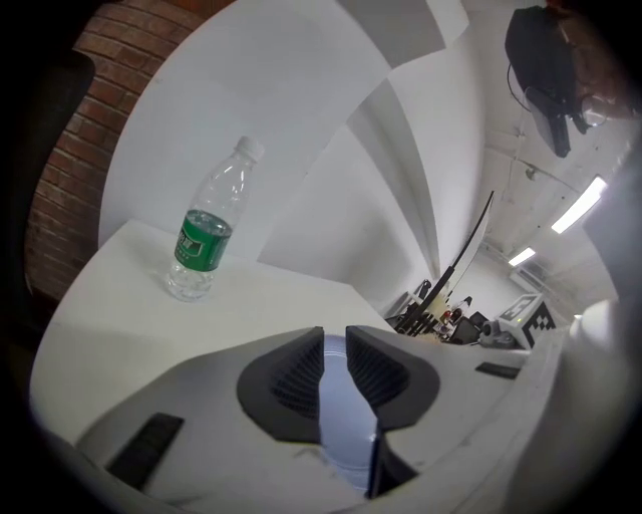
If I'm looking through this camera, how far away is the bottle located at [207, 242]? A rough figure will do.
about 0.16 metres
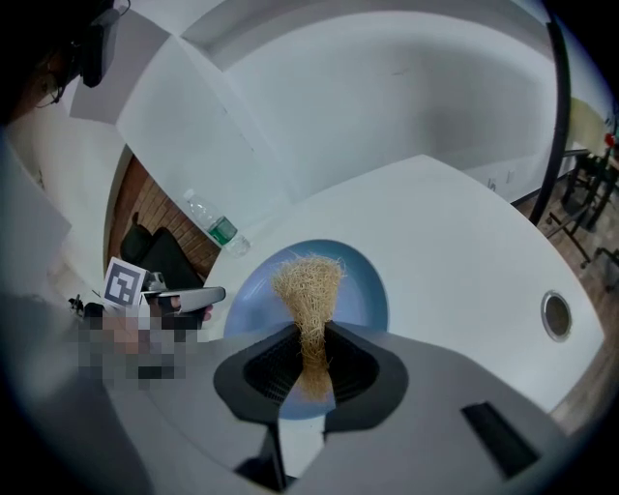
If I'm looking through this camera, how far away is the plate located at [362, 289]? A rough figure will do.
about 0.18 metres
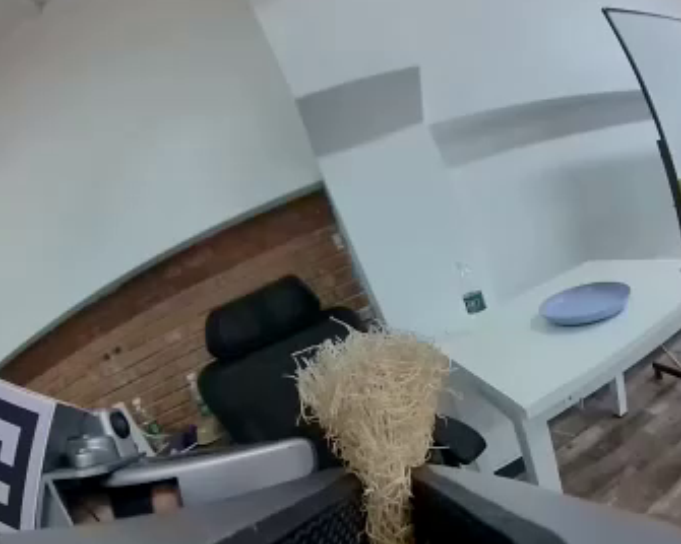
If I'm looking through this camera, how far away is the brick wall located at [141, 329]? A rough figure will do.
about 1.22 metres
